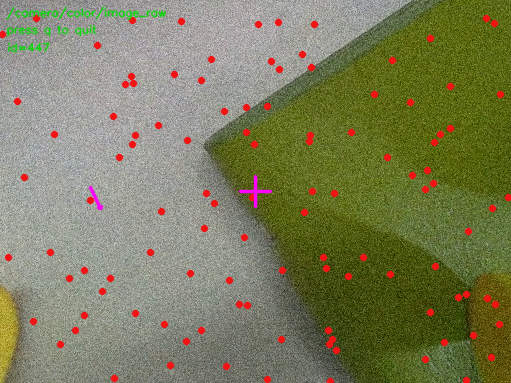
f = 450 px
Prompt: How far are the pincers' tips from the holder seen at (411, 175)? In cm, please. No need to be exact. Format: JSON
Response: {"answer_cm": 4}

